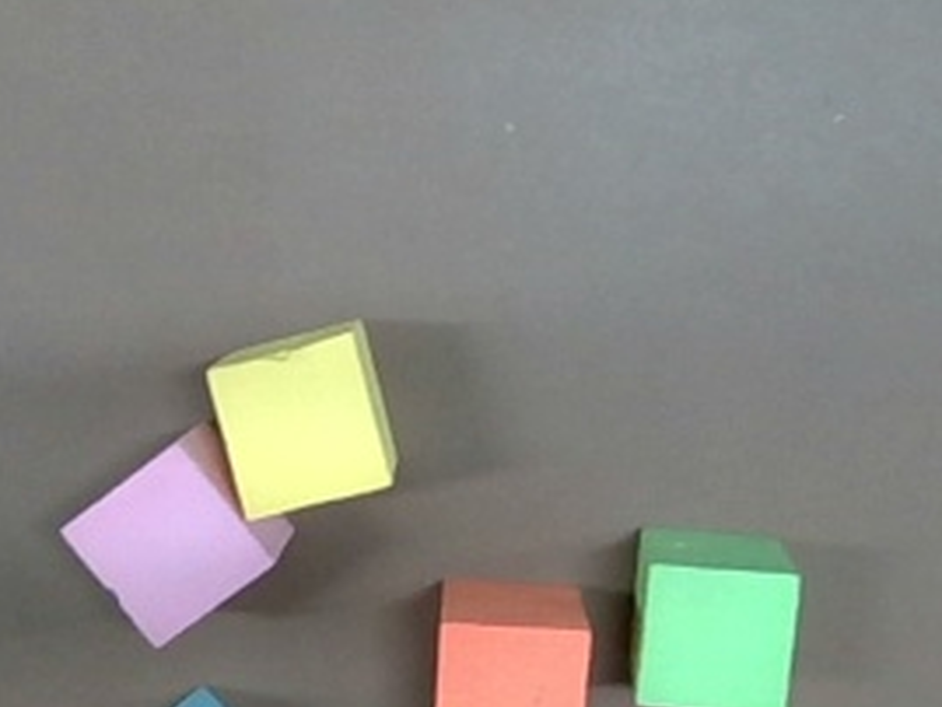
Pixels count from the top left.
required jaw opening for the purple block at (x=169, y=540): 6 centimetres
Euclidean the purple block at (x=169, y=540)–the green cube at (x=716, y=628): 22 centimetres
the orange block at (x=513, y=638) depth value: 53 centimetres
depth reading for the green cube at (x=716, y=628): 54 centimetres
